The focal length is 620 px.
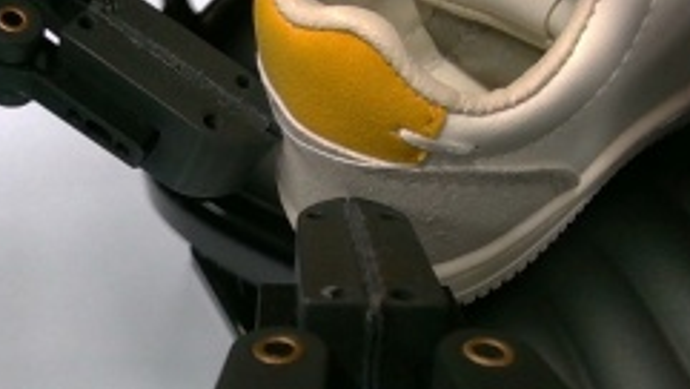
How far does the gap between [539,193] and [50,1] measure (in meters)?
0.101

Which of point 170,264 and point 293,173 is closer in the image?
point 293,173

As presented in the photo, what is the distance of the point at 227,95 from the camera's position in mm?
115

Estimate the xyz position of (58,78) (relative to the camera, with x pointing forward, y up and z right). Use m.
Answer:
(0.106, 0.021, -0.051)

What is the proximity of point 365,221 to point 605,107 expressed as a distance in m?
0.046

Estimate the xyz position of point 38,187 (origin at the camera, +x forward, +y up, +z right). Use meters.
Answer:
(0.315, 0.004, -0.162)

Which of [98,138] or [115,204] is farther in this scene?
[115,204]

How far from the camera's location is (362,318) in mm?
76

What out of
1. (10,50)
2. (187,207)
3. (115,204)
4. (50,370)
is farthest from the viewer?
(115,204)

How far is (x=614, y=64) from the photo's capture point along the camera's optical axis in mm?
105

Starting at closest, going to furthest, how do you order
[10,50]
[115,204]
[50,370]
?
[10,50] < [50,370] < [115,204]

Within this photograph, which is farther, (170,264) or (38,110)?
(38,110)

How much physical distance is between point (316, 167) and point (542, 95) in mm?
41

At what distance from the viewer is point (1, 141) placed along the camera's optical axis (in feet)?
1.110

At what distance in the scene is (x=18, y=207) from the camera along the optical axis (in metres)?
0.305

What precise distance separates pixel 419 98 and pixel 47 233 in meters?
0.251

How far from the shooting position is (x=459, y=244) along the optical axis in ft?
0.428

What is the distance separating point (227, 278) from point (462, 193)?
166 mm

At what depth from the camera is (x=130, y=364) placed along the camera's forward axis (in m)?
0.250

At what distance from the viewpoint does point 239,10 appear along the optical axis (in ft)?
0.701

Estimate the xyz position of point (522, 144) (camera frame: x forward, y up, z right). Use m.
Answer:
(0.111, 0.009, 0.030)

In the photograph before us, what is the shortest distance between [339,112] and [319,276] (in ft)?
0.121

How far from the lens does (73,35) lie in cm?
10.3
